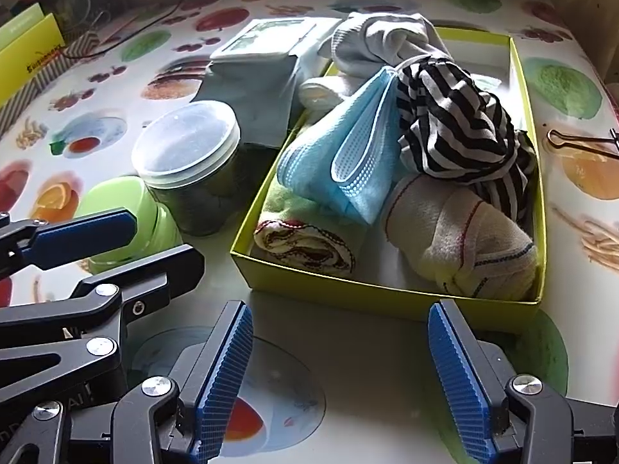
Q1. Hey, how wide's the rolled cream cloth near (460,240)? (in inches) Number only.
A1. 1.8

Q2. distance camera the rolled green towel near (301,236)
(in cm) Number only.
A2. 19.7

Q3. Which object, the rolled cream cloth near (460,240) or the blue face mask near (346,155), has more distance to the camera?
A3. blue face mask

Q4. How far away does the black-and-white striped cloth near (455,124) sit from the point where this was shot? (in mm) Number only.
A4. 165

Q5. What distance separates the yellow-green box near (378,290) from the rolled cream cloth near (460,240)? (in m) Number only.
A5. 0.042

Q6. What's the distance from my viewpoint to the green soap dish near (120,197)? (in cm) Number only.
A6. 19.1

